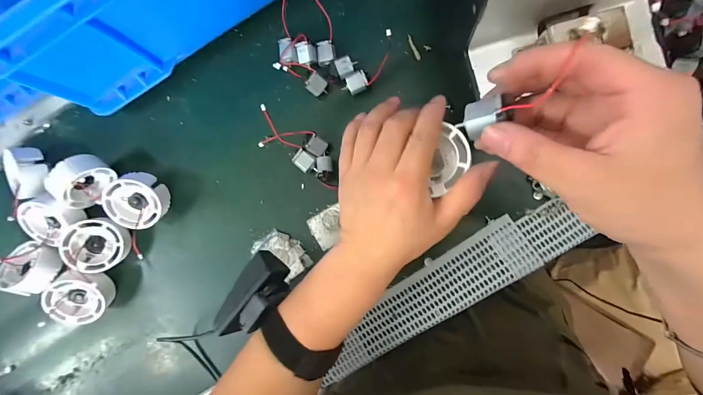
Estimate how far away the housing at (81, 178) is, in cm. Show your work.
Edge pixels: (97, 156), (58, 202)
Real size ≈ 6.4 cm
Size in pixels = √((97 - 58)² + (202 - 156)²) = 60 px
Focal length ≈ 320 px
Distance from the camera = focal length × real size / size in pixels = 320 × 6.4 / 60 = 34.1 cm
